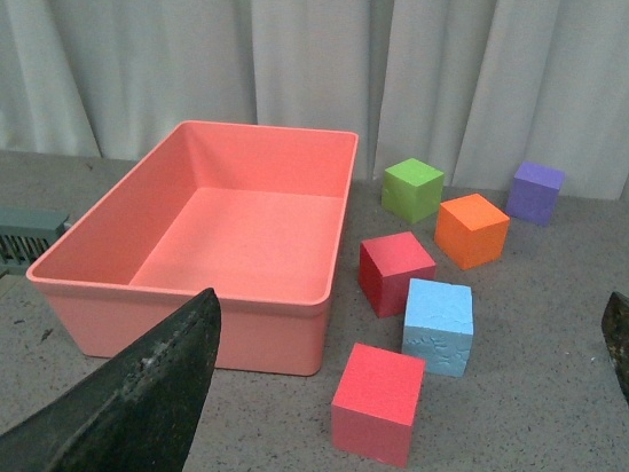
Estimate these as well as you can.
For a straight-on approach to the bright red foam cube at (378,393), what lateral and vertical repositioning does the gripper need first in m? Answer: 0.001 m left, 0.210 m down
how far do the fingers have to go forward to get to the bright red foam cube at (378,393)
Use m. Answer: about 0.150 m
